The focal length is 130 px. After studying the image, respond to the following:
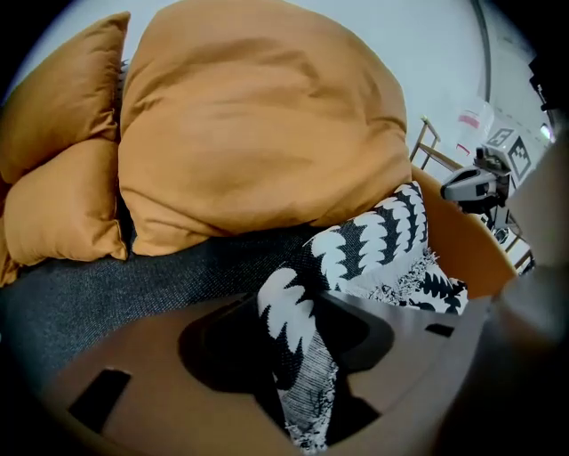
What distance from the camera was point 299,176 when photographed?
131 millimetres

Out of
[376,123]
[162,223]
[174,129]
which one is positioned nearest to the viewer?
[174,129]

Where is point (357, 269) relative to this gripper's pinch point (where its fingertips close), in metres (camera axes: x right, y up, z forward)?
(0.077, 0.004, 0.031)

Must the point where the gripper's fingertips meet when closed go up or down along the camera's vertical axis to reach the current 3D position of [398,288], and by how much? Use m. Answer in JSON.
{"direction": "down", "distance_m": 0.028}

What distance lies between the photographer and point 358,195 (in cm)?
17.1

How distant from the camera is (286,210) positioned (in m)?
0.136

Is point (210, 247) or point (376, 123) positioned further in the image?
point (376, 123)

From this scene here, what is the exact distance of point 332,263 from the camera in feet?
0.388

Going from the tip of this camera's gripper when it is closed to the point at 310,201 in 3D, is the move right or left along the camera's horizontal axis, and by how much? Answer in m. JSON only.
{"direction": "right", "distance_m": 0.020}

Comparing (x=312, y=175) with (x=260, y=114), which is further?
(x=312, y=175)

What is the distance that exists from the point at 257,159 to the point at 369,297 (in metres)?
0.190

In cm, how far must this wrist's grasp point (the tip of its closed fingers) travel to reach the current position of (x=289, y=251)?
4.3

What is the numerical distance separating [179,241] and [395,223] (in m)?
0.255

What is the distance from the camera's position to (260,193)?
0.122m

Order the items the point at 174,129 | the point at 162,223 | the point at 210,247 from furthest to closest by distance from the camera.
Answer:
the point at 210,247 > the point at 162,223 > the point at 174,129

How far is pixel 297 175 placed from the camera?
13.0 cm

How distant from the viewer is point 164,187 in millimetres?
92

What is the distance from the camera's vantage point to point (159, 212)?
0.098 meters

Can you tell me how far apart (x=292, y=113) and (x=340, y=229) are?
128mm

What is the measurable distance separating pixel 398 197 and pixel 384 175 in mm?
41

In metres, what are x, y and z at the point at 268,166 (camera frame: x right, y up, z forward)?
(-0.015, 0.055, 0.118)

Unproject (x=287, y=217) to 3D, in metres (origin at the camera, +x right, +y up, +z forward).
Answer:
(0.003, 0.010, 0.140)

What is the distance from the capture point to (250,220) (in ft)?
0.416

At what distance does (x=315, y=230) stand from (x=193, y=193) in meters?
0.149

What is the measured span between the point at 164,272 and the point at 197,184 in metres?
0.092

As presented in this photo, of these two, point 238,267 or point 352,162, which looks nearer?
point 238,267

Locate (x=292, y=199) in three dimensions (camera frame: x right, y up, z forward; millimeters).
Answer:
(8, 27, 133)
